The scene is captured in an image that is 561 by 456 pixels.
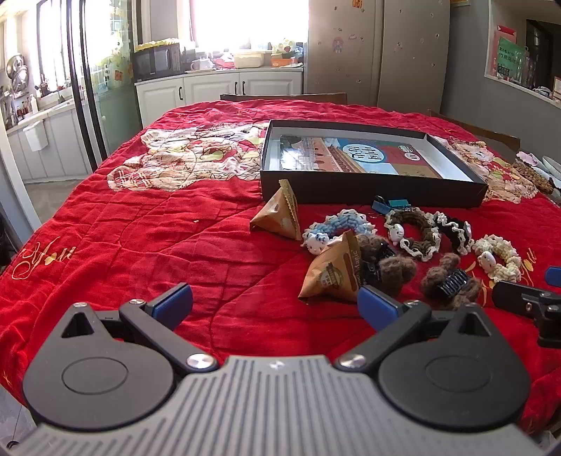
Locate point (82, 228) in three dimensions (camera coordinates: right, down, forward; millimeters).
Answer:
(-248, 7, 265)

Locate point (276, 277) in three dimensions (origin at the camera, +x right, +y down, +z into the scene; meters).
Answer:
(-0.002, 0.046, 0.218)

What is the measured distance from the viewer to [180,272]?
0.725 ft

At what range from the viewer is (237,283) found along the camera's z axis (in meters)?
0.21

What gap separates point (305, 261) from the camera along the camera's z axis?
23.1 cm

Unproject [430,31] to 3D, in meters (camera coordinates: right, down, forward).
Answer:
(0.935, -1.179, 1.068)

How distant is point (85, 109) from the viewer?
136.1 centimetres

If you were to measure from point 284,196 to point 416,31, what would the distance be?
1.64 meters

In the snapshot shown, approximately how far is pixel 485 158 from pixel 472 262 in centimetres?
43.5

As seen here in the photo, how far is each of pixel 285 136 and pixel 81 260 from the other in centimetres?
38.6

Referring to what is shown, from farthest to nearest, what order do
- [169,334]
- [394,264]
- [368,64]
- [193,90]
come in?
1. [193,90]
2. [368,64]
3. [394,264]
4. [169,334]

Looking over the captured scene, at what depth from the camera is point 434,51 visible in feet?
3.77

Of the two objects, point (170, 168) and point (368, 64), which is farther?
point (368, 64)

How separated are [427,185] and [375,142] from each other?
0.661 feet

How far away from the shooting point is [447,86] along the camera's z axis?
1.29m

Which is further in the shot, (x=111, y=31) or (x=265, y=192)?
(x=111, y=31)

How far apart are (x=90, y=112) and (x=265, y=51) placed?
1.42m

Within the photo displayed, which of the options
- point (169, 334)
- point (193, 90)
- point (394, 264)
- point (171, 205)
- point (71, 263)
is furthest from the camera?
point (193, 90)

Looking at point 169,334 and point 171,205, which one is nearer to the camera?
point 169,334

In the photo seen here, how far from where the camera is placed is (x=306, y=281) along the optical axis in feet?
0.63

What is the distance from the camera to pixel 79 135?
5.801ft

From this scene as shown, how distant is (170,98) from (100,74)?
65.6 centimetres

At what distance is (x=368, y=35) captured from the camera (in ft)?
3.83
